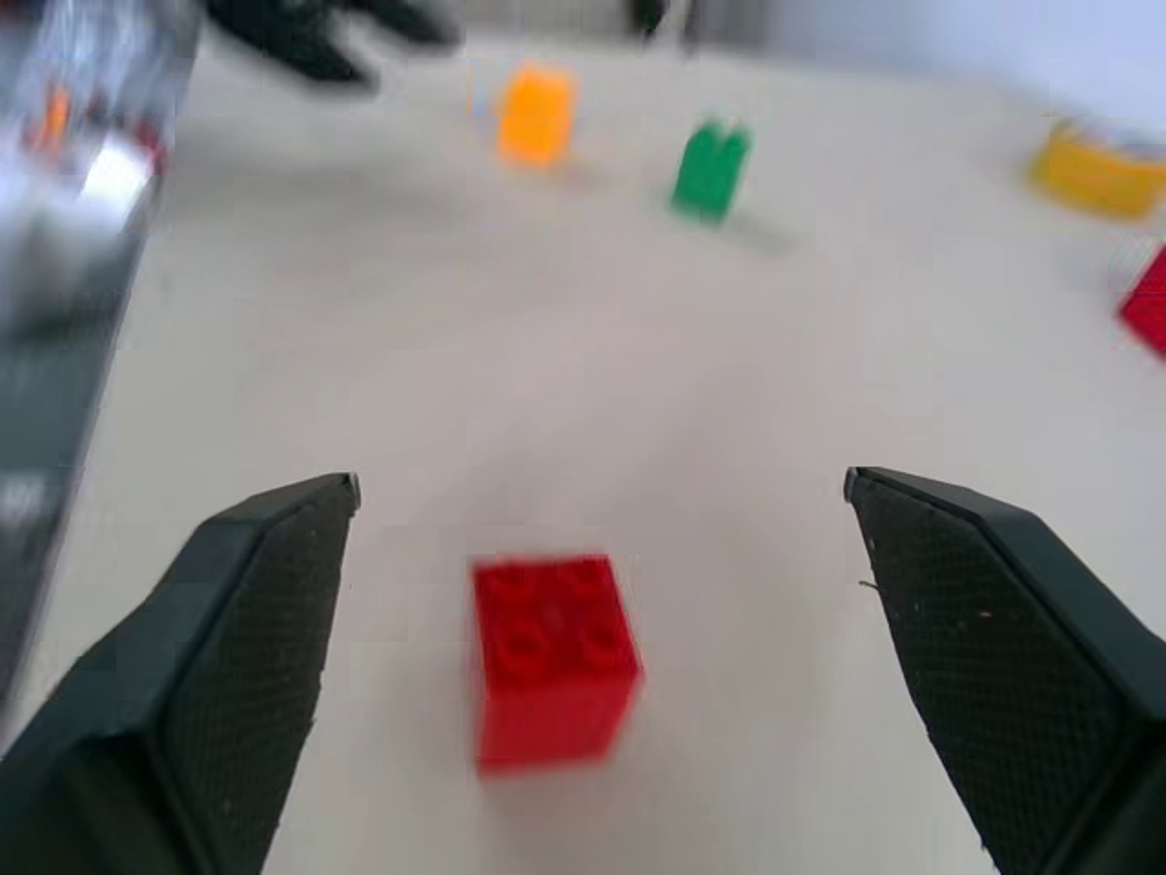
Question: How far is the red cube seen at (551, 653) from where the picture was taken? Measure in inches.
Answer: Estimated at 5.5 in.

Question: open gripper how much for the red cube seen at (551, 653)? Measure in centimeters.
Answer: Probably around 3.1 cm.

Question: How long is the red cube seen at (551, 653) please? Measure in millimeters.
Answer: I'd say 44 mm.

